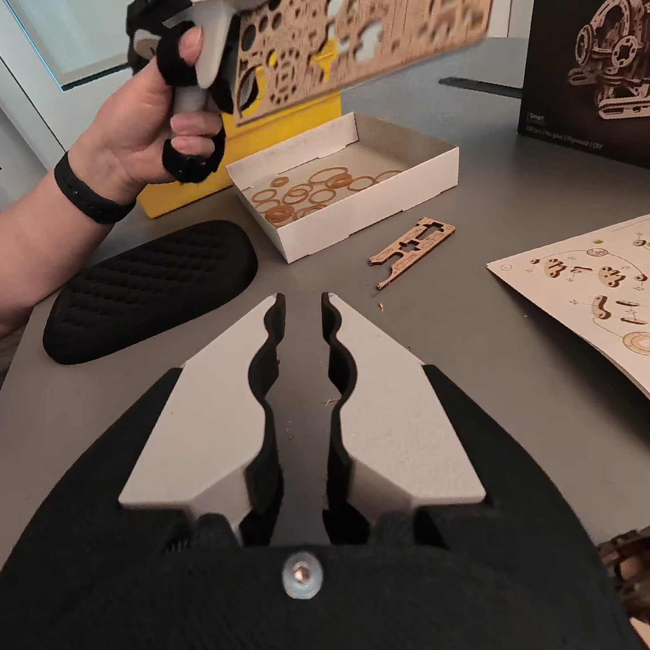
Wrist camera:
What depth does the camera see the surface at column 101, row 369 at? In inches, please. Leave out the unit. 10.0
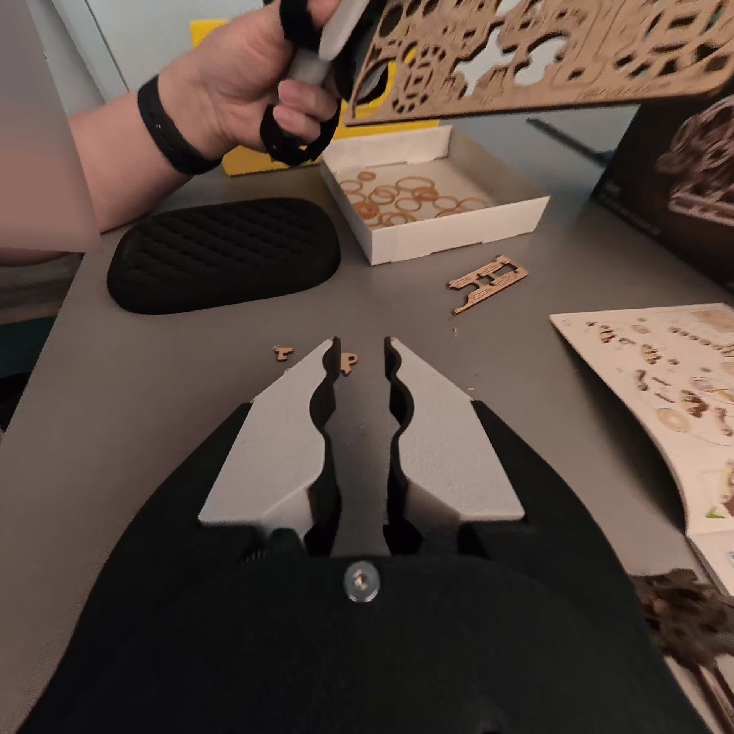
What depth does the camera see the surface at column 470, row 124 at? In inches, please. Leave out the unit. 18.5
